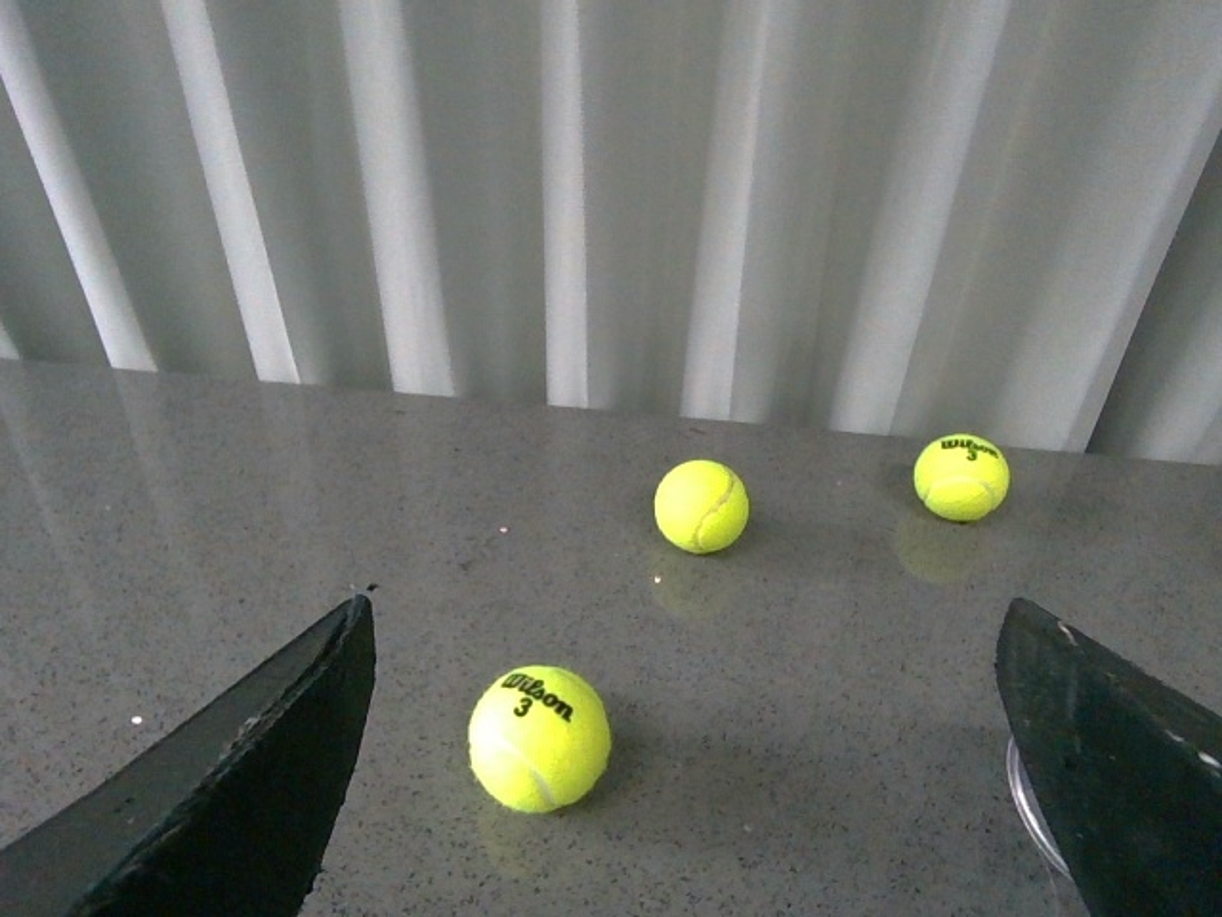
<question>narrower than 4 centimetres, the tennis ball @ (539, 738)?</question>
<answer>No.</answer>
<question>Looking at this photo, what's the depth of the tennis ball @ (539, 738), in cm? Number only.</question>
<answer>34.9</answer>
